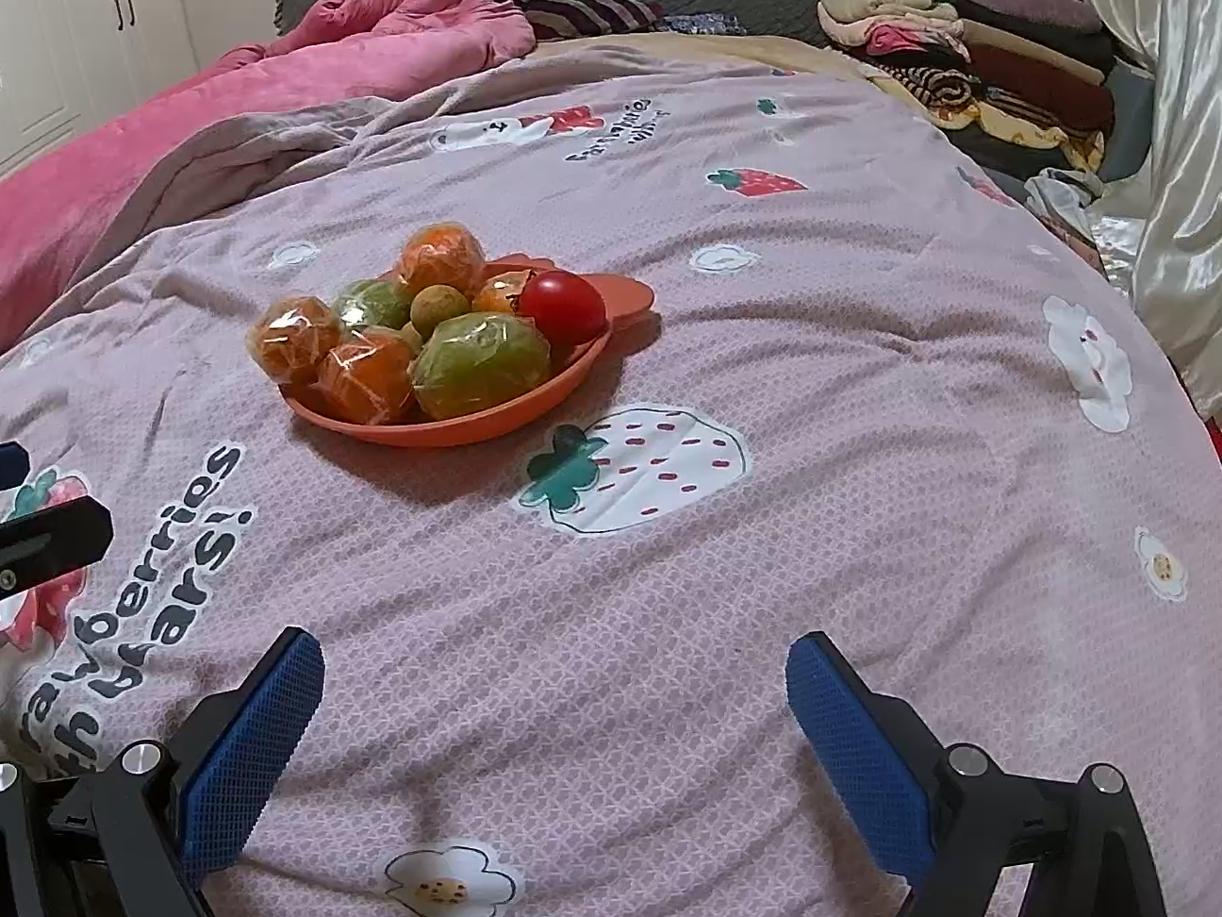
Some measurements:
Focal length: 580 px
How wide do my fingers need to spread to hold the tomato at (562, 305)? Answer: The tomato at (562, 305) is approximately 0.034 m in width.
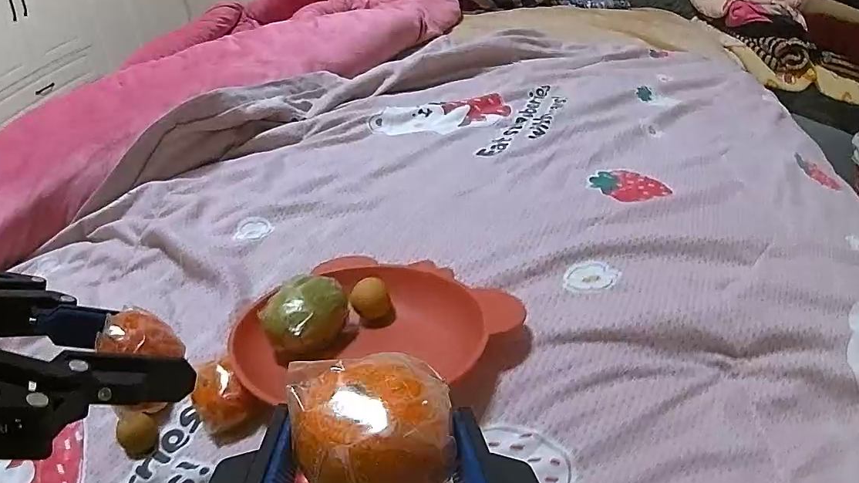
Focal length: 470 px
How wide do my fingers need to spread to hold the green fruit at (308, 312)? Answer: The green fruit at (308, 312) is approximately 0.053 m in width.
